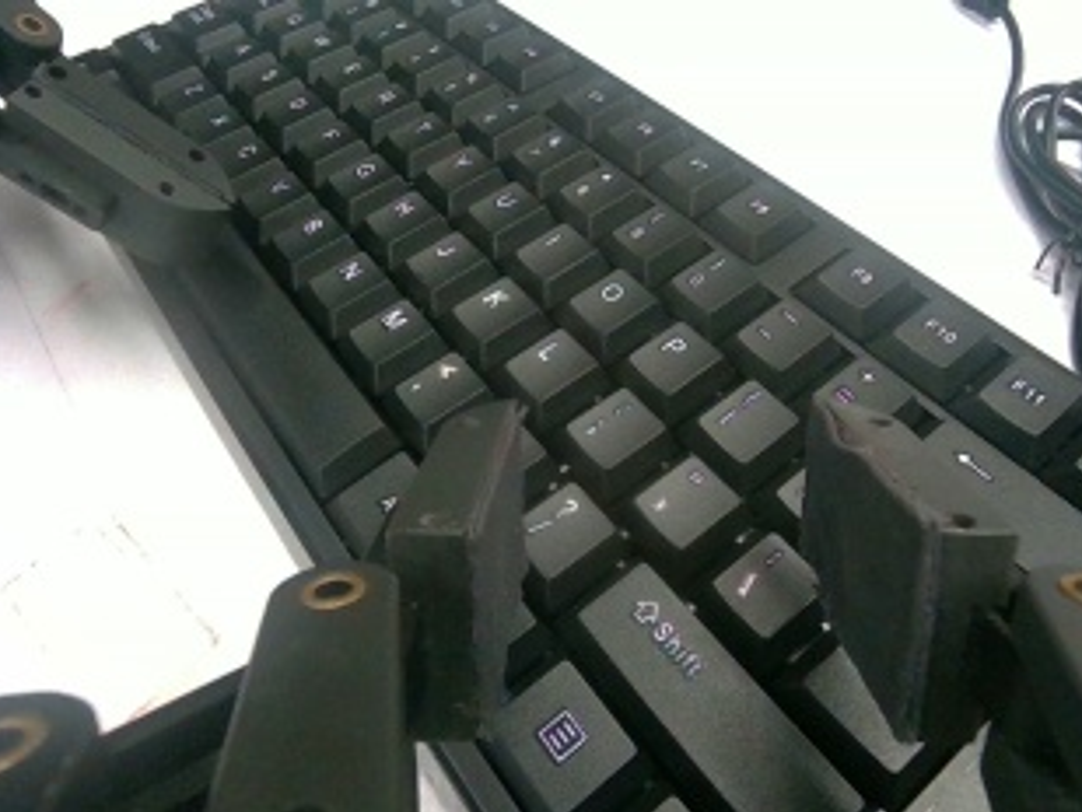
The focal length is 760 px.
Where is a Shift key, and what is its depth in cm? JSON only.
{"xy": [719, 733], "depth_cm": 10.6}
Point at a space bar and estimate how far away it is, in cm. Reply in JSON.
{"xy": [337, 442], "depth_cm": 13.9}
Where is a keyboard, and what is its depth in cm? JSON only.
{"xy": [509, 236], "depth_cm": 16.7}
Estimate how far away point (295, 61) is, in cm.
21.5
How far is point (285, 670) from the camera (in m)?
0.060
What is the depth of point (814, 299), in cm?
15.3
